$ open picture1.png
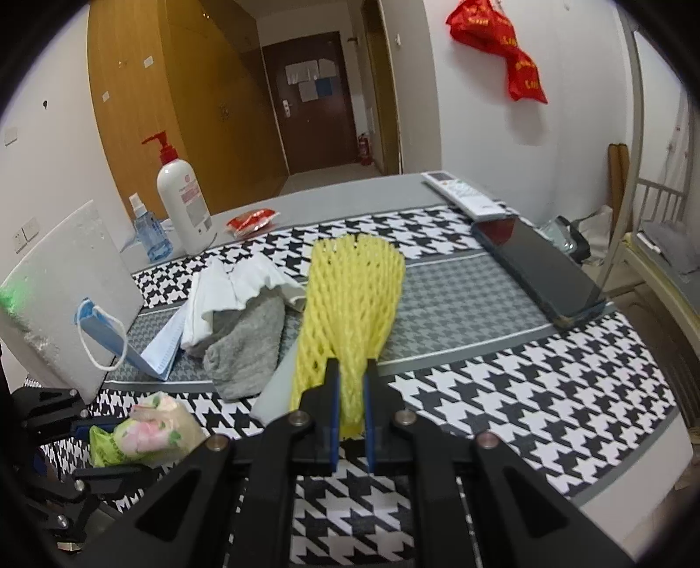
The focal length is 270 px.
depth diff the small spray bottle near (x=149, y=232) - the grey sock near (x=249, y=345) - 17 cm
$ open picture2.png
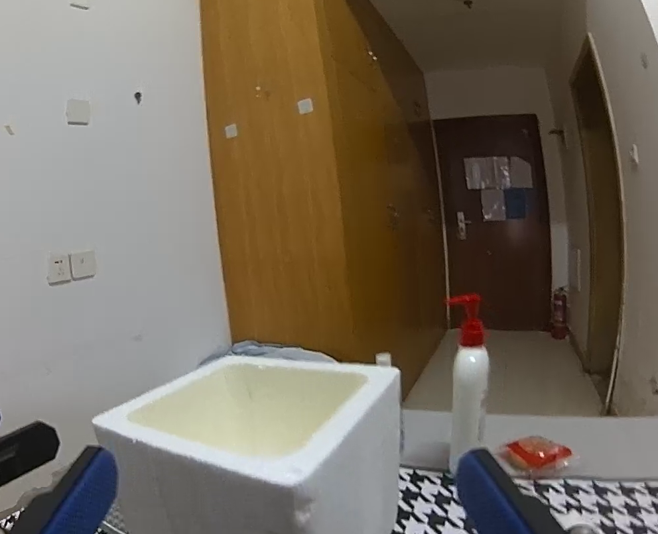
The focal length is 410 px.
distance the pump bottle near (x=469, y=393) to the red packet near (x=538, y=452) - 12 cm
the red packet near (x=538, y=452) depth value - 38 cm
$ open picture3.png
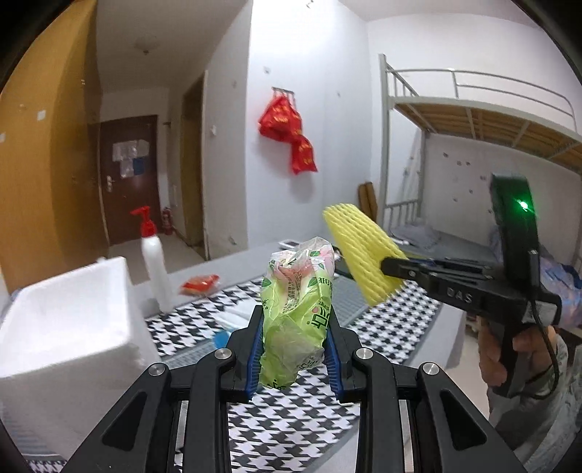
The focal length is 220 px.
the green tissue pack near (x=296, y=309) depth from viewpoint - 10 cm
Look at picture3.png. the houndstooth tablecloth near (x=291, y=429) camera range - 19 cm
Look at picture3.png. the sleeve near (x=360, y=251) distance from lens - 22 cm
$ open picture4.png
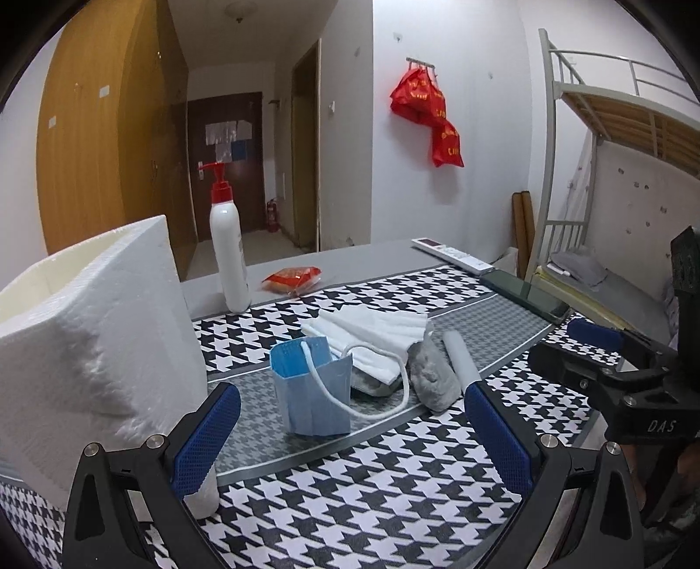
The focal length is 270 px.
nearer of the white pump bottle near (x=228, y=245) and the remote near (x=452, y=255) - the white pump bottle
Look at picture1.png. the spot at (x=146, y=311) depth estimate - 27 cm
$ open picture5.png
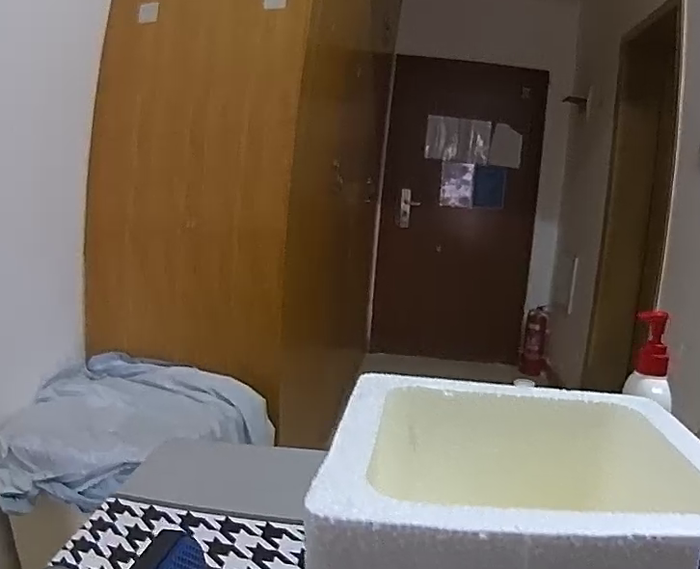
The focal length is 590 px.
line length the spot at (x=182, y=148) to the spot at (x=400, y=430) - 131 cm
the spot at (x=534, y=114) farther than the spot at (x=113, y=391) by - 237 cm
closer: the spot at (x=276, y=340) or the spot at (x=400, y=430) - the spot at (x=400, y=430)
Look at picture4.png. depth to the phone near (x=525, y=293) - 37 cm
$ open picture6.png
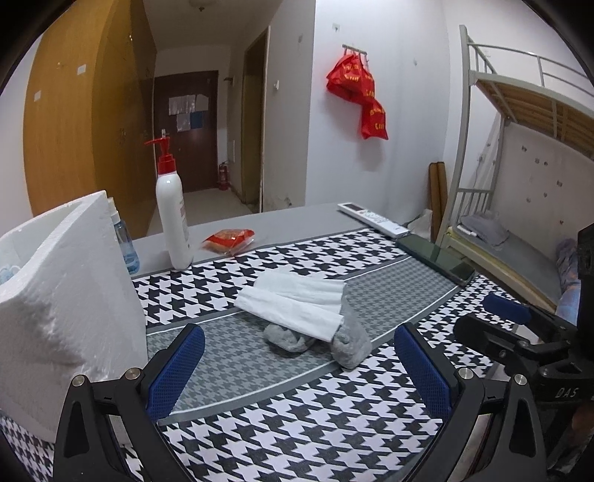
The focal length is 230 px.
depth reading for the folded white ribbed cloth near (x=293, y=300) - 23 cm
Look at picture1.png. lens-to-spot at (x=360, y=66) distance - 236 cm
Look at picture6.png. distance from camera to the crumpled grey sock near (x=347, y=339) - 19 cm
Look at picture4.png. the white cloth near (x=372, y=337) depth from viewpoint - 24 cm
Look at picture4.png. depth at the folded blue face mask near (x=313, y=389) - 14 cm
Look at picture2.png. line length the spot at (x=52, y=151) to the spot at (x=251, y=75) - 89 cm
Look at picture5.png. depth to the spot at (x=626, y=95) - 260 cm
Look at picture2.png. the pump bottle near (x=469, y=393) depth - 38 cm
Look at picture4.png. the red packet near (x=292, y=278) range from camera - 38 cm
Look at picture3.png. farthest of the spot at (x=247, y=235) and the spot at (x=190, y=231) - the spot at (x=190, y=231)
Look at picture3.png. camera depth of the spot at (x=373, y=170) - 234 cm
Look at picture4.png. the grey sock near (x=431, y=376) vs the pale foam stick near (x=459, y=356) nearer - the grey sock
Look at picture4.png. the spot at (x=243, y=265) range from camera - 33 cm
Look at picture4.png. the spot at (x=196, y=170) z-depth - 281 cm
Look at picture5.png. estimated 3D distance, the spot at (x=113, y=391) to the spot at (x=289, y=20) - 101 cm
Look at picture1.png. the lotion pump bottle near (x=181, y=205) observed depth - 30 cm
